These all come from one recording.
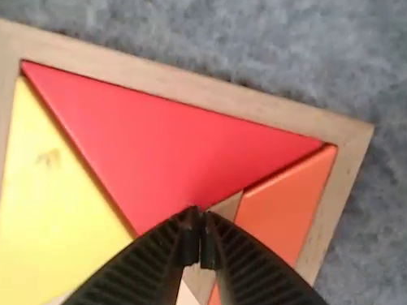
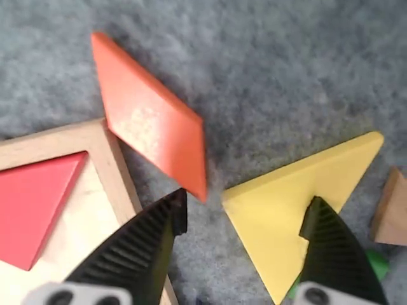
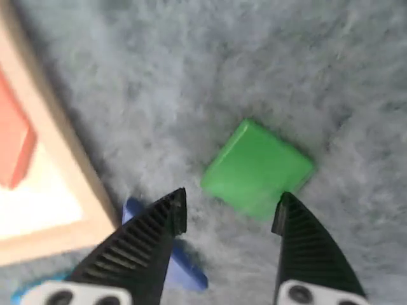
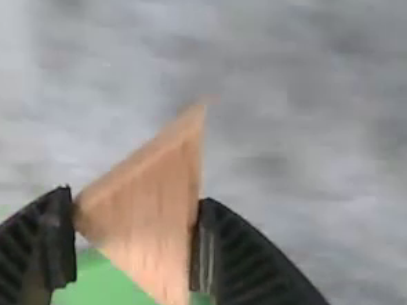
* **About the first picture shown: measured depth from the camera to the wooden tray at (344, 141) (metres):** 0.120
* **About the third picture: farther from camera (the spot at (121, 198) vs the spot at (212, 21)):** spot at (121, 198)
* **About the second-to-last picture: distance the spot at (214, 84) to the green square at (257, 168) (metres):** 0.039
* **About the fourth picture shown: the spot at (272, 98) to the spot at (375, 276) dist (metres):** 0.066
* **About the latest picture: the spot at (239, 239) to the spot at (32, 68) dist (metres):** 0.061
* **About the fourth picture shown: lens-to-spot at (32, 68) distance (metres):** 0.138
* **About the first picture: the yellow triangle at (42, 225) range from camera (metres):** 0.125
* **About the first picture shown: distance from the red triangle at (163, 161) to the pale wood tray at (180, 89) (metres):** 0.024
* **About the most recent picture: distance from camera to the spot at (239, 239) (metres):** 0.113
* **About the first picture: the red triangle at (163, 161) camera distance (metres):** 0.121
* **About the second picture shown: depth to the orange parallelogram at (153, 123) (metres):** 0.108
